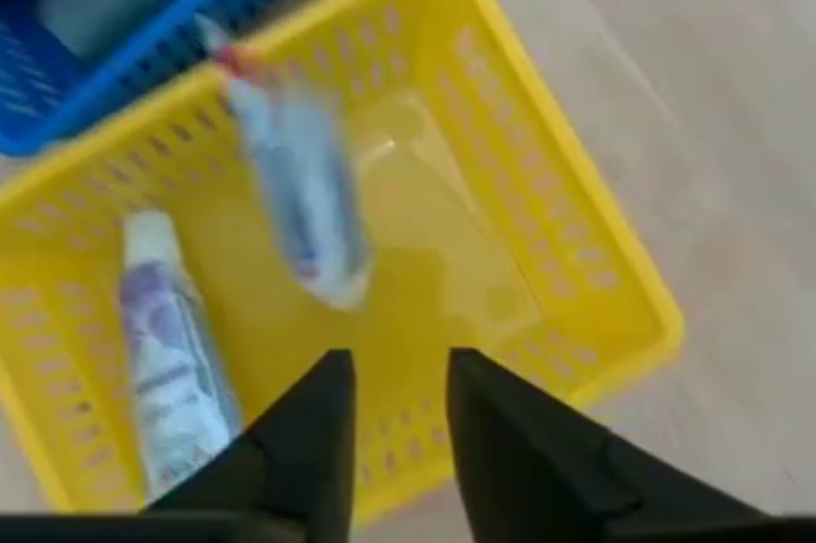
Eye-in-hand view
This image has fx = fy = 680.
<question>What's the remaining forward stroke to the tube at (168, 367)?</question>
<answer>0.068m</answer>
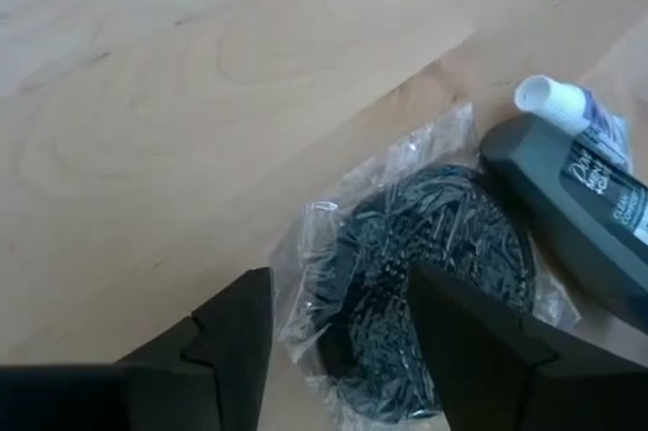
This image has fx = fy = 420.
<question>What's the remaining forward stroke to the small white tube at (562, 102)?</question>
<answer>0.066m</answer>
